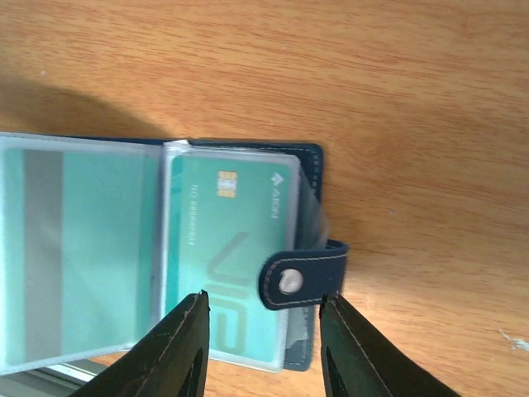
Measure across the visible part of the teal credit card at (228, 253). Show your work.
True size ≈ 9.2 cm
Edges: (222, 360), (235, 152)
Size in the image = √((235 − 222)² + (360 − 152)²) = 208 px
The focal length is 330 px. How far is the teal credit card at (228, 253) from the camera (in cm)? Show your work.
Depth = focal length × true size ÷ size in the image = 330 × 9.2 ÷ 208 = 14.6 cm
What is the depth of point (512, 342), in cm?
13.6
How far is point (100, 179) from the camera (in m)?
0.132
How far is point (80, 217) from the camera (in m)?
0.129
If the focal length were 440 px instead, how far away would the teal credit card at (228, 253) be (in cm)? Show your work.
Depth = focal length × true size ÷ size in the image = 440 × 9.2 ÷ 208 = 19.5 cm
